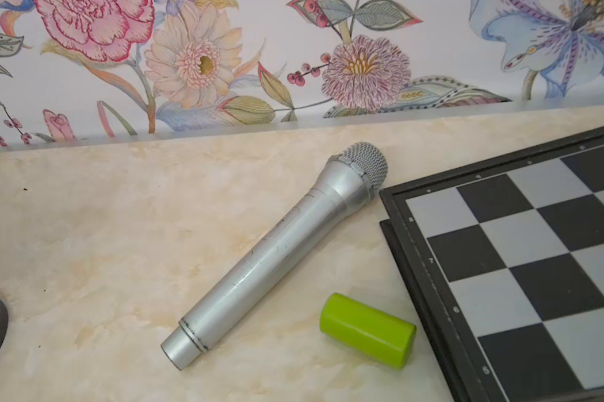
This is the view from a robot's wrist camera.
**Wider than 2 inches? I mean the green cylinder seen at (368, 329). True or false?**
False

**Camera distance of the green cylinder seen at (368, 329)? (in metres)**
Approximately 0.255 metres

